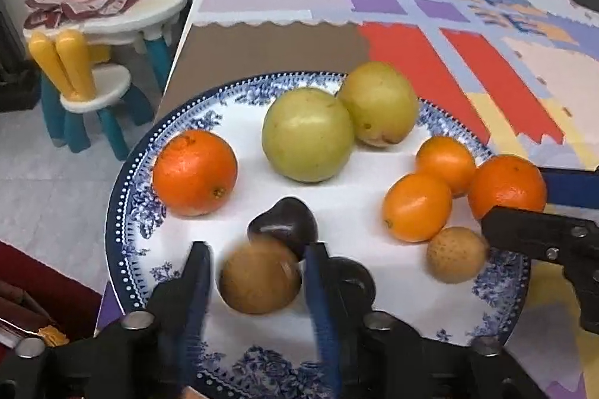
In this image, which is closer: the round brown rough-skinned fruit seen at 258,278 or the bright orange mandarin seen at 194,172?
round brown rough-skinned fruit
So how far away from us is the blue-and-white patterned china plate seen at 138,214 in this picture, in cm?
16.8
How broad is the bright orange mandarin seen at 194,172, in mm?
40
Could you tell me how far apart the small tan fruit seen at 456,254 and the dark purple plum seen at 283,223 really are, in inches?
3.0
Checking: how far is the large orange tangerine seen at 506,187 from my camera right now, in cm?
12.8
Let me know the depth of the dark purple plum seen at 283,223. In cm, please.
14.8
